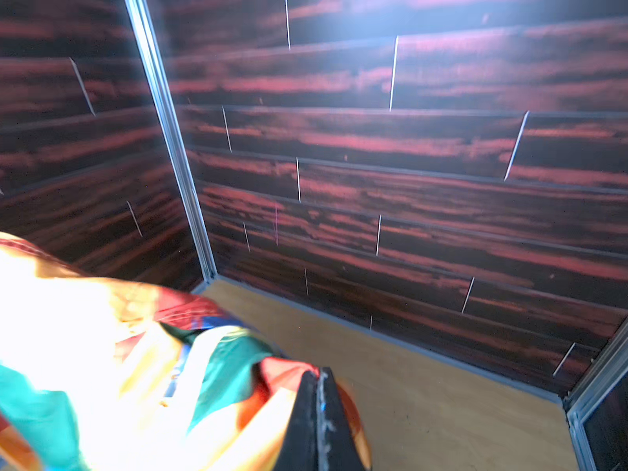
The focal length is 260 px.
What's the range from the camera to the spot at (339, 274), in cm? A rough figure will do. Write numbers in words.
Seventy-seven centimetres.
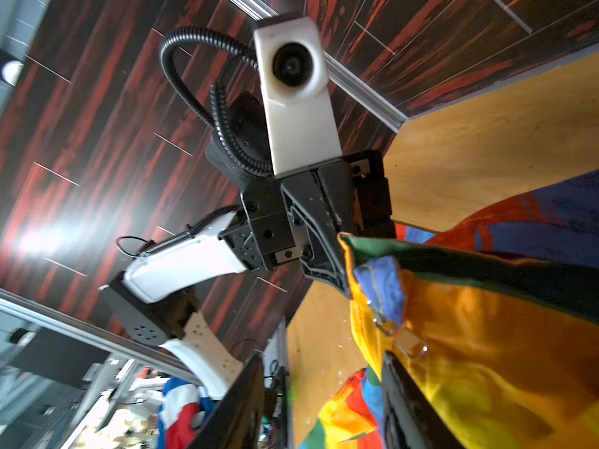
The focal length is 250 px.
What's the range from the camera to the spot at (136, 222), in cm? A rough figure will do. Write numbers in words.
Seventy-six centimetres.
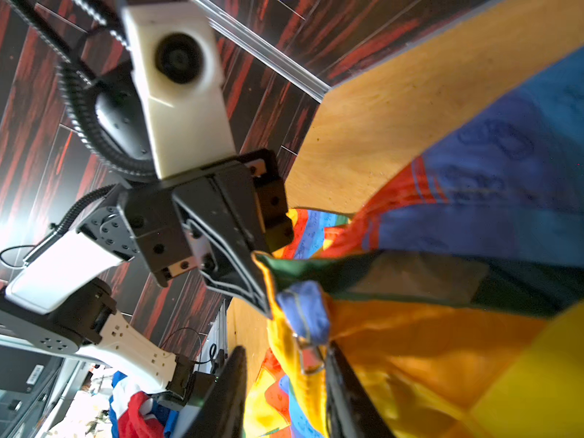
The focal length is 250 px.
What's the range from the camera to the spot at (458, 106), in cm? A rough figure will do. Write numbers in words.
Twenty-seven centimetres.
